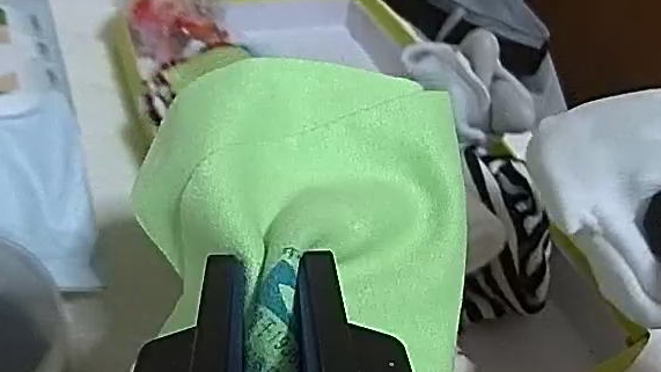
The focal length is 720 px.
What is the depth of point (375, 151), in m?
0.153
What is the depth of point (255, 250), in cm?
12.7
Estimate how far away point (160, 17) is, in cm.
37.7
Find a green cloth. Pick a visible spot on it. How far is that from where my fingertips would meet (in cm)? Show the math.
Where the fingertips would meet: at (259, 275), depth ≈ 13.1 cm
Green cloth: at (272, 158), depth ≈ 14.3 cm
Ahead = object depth − fingertip depth = 14.3 − 13.1 = 1.2 cm
Right of the fingertips ≈ 0.3 cm
Down from the fingertips ≈ -2.1 cm
Distance = √(ahead² + right² + down²) = √(1.2² + 0.3² + (-2.1)²) = 2.4 cm
